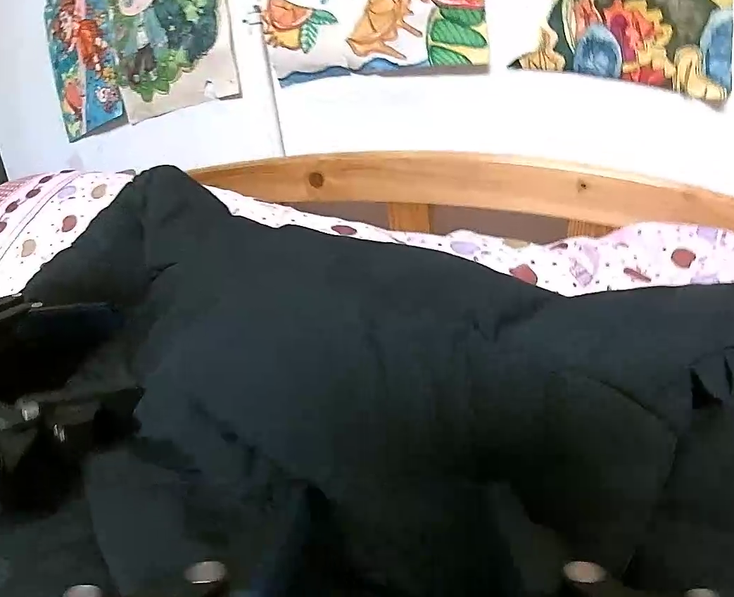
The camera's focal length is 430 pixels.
Operator: So which is further, pixel (x=260, y=141) or pixel (x=540, y=268)?
1: pixel (x=260, y=141)
2: pixel (x=540, y=268)
Robot: 1
Operator: Is pixel (x=141, y=144) less than 1500 millimetres away from where the picture was taken?
1: No
2: Yes
Robot: 2
Operator: How far does the camera sit from pixel (x=447, y=207)?
1: 422 millimetres
2: 3473 millimetres
3: 852 millimetres
4: 1720 millimetres
Robot: 1
Operator: Pixel (x=529, y=255) vs pixel (x=95, y=415): how much deeper into the scene is the first?
1: 232 millimetres
2: 423 millimetres
3: 127 millimetres
Robot: 3
Operator: What's the depth to pixel (x=481, y=105)?
1: 411 millimetres
2: 287 millimetres
3: 140 millimetres
4: 201 millimetres
Robot: 1
Operator: Please compute the straight-line distance between pixel (x=447, y=207) and pixel (x=95, y=415).
1: 366 millimetres
2: 1015 millimetres
3: 723 millimetres
4: 515 millimetres
Robot: 1
